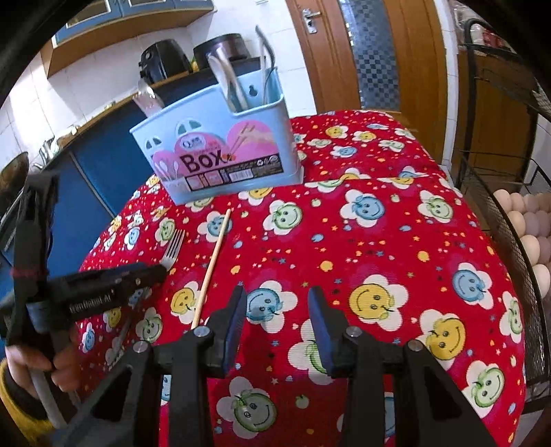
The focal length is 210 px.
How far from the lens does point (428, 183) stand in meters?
0.164

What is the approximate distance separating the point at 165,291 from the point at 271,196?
0.139 meters

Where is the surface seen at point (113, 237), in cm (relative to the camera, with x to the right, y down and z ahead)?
(-26.8, -0.3, 27.2)

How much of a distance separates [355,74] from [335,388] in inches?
53.31

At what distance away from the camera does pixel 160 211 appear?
10.35 inches

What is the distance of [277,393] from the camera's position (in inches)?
3.81

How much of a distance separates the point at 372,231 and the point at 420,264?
0.152ft

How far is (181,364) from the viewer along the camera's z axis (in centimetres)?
5.6

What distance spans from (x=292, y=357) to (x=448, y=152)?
4.862 feet

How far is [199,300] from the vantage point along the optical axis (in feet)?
0.499

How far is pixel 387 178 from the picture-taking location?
7.10 inches

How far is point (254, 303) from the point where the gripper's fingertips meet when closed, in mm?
23

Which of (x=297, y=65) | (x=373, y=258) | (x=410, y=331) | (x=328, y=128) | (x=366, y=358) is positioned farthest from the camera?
(x=297, y=65)

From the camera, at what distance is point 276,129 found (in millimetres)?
185

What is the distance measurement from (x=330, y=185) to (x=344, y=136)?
6.45 inches

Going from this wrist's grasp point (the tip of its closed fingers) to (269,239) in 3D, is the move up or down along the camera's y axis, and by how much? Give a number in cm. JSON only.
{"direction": "up", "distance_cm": 3.6}

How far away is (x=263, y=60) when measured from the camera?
16.3 centimetres

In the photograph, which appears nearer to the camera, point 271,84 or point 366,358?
point 366,358

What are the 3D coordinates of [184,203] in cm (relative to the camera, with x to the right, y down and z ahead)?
(-12.8, -5.0, 27.1)

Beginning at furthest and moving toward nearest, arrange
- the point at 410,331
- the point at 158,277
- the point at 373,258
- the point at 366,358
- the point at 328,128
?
the point at 328,128
the point at 158,277
the point at 373,258
the point at 410,331
the point at 366,358

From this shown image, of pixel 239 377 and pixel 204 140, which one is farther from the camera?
pixel 204 140

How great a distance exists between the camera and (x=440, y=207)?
146 millimetres

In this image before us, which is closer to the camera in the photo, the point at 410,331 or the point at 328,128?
the point at 410,331

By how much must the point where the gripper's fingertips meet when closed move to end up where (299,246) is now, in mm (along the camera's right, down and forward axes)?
(17, -31, 35)

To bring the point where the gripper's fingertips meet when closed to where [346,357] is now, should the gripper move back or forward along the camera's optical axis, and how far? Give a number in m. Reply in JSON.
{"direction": "back", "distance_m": 0.064}

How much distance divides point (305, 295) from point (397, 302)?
0.060 m

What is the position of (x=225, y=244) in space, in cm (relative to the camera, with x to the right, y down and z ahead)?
(-4.7, 0.6, 19.2)
